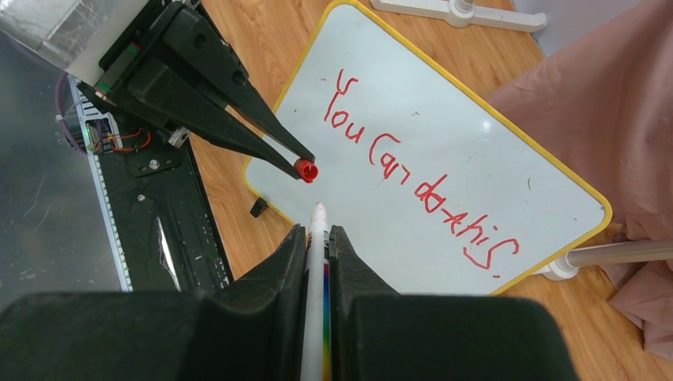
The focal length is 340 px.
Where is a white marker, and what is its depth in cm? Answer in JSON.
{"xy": [314, 348], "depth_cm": 8.8}
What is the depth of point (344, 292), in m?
0.078
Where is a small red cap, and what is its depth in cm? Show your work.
Position in the image: (307, 168)
Opposite edges: (297, 160), (315, 178)
Apparent size = √((315 − 297)² + (178 − 160)²) = 25 px
Real size ≈ 1.8 cm
Depth = focal length × real size / apparent size = 340 × 1.8 / 25 = 24.5 cm
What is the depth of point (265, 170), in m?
0.460
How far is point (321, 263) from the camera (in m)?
0.118
